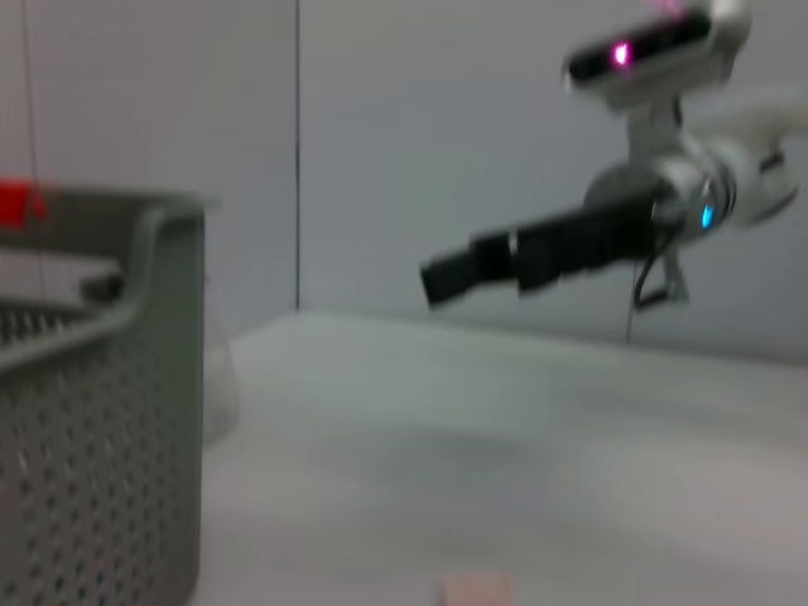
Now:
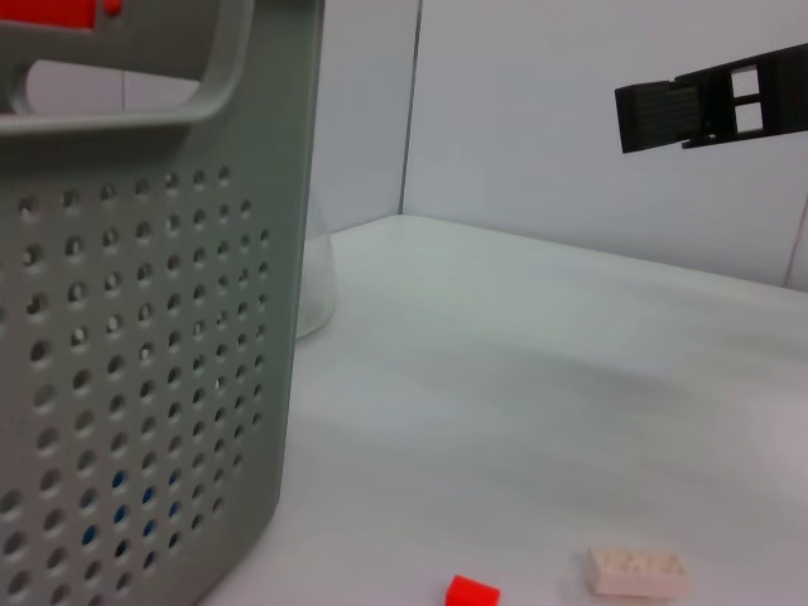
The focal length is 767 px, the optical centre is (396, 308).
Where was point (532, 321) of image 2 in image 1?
[408, 399]
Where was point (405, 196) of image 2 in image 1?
[301, 291]
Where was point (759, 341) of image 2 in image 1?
[592, 396]
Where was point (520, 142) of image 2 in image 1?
[394, 240]
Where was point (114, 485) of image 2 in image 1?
[77, 574]
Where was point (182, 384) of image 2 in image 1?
[118, 499]
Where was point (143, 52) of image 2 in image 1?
[66, 244]
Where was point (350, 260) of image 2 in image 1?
[252, 360]
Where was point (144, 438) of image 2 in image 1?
[95, 540]
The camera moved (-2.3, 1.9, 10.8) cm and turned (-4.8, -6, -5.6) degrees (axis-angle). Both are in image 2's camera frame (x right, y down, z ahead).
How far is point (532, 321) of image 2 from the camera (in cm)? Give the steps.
In image 1: (408, 399)
Lens distortion: small
With the camera's turn undone = (408, 399) rotated by (4.8, 6, 5.6) degrees = (483, 339)
Parallax in x = 483 − 532 = -49 px
Pixels from centre = 483 − 396 = 87 px
Depth = (focal length × move right − pixels from centre × move ahead) ÷ parallax = (767 × (-2.3) − 87 × 10.8) ÷ (-49) = (-1764.1 − 939.6) ÷ (-49) = -2703.7 ÷ (-49) = 55.2 cm
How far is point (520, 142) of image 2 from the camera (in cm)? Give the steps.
In image 1: (394, 240)
Lens distortion: small
With the camera's turn undone = (394, 240) rotated by (4.8, 6, 5.6) degrees = (485, 178)
Parallax in y = 178 − 142 = 36 px
Pixels from centre = 178 − 308 = -130 px
Depth = (focal length × move down − pixels from centre × move ahead) ÷ parallax = (767 × 1.9 − (-130) × 10.8) ÷ 36 = (1457.3 − (-1404)) ÷ 36 = 2861.3 ÷ 36 = 79.5 cm
